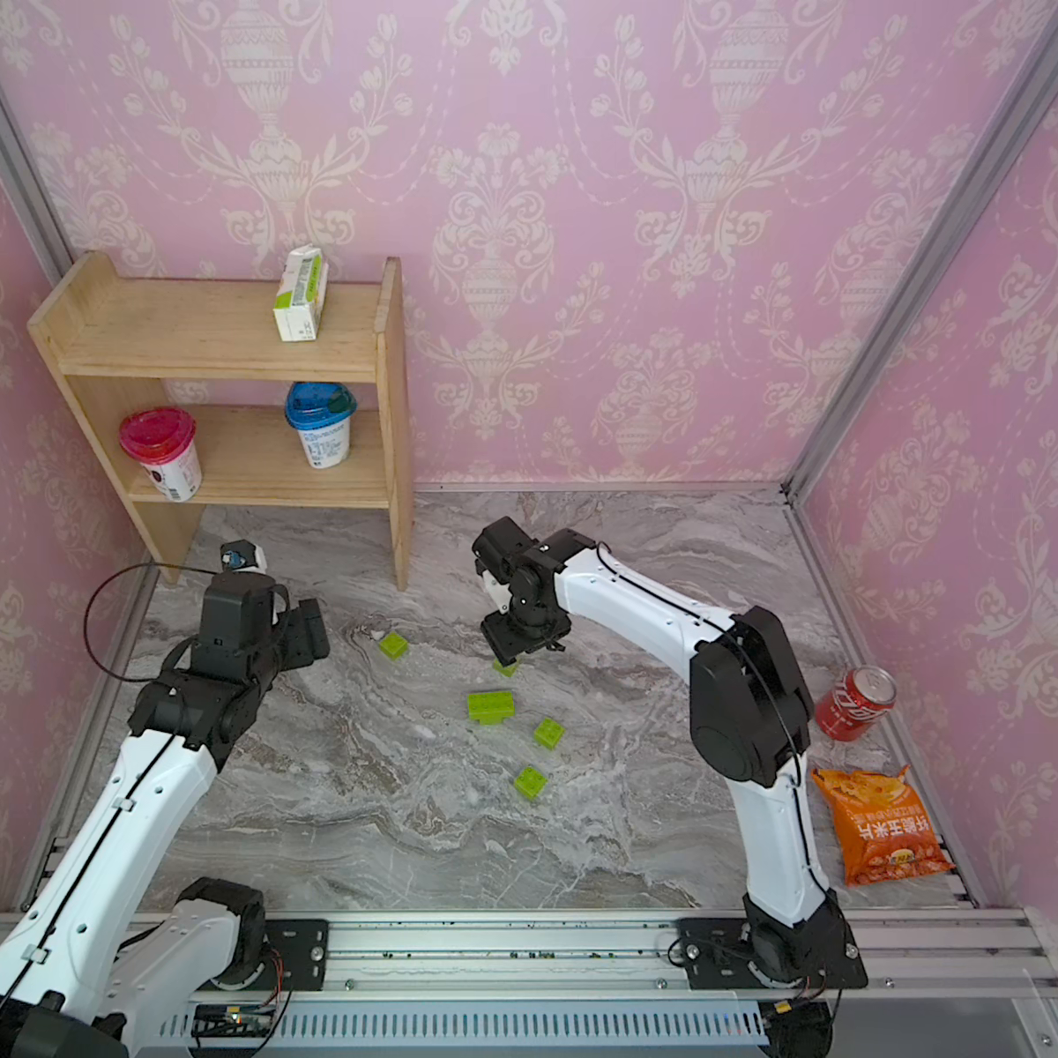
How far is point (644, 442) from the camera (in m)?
1.19
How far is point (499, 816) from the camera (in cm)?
85.5
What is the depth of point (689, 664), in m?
0.54
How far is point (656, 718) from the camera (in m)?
0.94
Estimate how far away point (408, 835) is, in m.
0.84
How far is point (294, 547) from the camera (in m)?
1.15
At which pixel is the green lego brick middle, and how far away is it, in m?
(549, 733), 0.905 m
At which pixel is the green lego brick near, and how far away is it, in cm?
(531, 782), 86.8 cm
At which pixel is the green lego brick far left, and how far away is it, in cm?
(394, 645), 99.8 cm
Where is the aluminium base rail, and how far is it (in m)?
(465, 982), 0.748 m
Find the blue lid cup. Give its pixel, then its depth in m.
(322, 422), 0.881 m
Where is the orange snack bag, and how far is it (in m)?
(887, 833), 0.791 m
